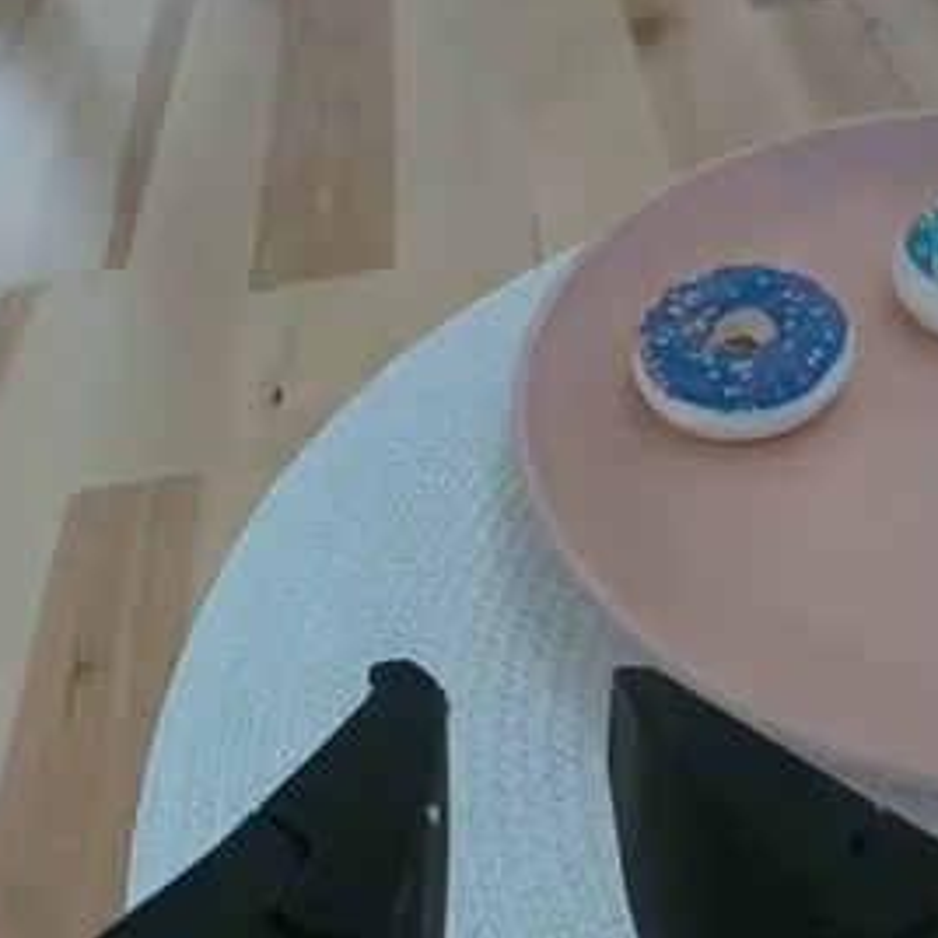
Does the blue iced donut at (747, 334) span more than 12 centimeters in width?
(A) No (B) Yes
A
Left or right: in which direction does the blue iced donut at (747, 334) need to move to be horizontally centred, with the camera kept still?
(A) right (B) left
B
